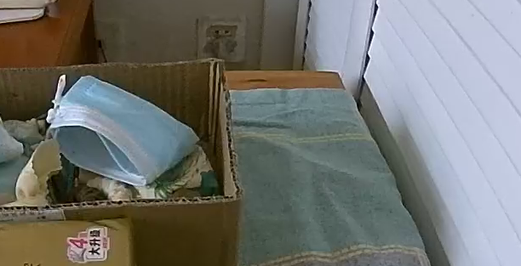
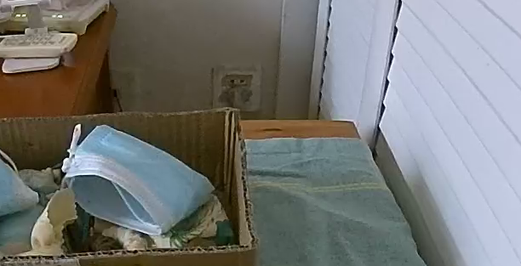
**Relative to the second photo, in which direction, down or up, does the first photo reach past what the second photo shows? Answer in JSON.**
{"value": "down"}

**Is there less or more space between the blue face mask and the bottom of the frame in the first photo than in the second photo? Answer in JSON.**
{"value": "more"}

